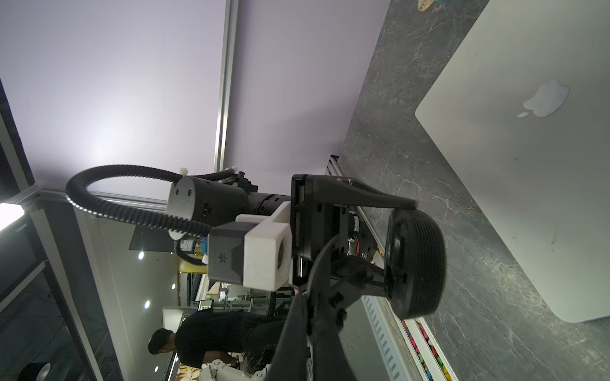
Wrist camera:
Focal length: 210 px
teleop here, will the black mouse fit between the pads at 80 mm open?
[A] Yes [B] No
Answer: A
